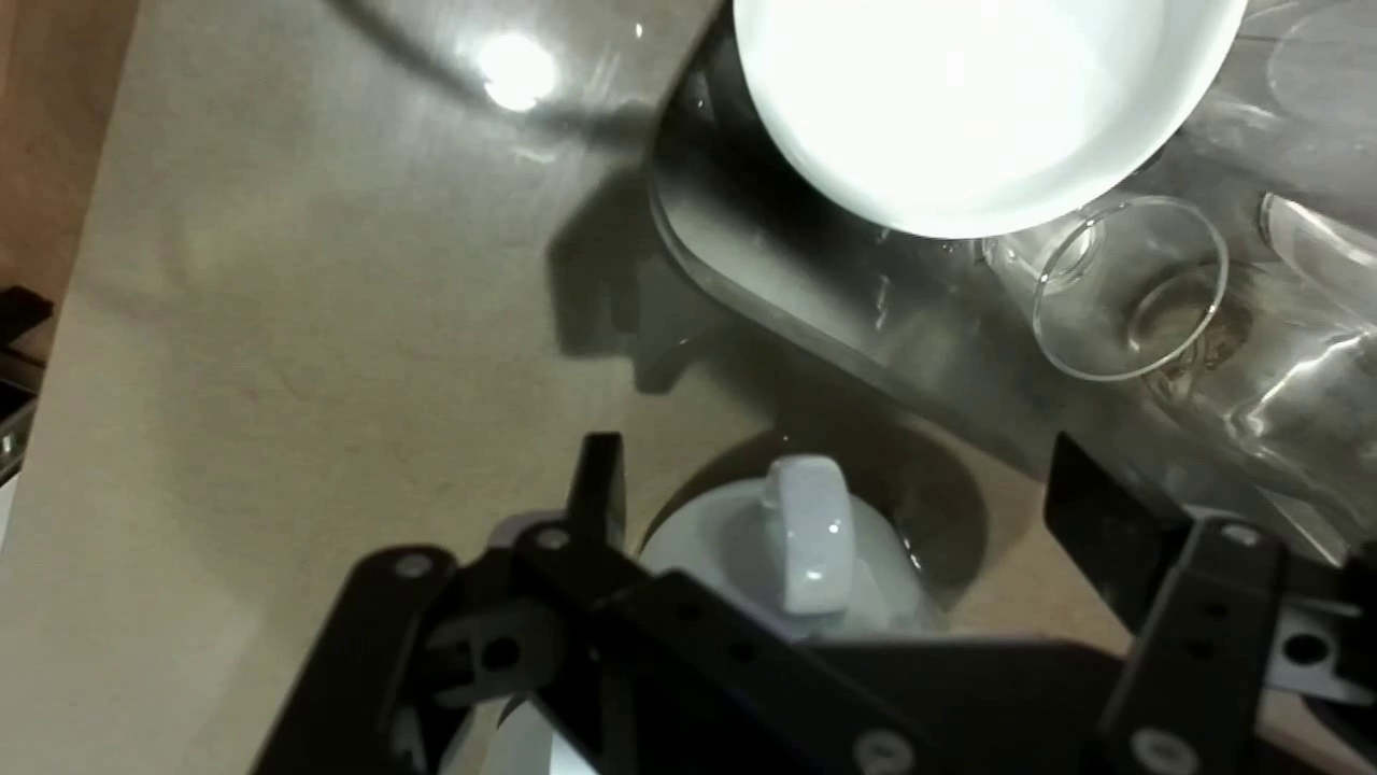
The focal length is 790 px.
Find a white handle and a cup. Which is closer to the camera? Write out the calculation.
White handle: at (805, 498), depth ≈ 14.4 cm
Cup: at (1082, 267), depth ≈ 33.9 cm
Depths: 14.4 < 33.9
Closer to the camera: white handle
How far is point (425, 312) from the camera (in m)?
0.185
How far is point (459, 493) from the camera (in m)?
0.213
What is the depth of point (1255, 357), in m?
0.346
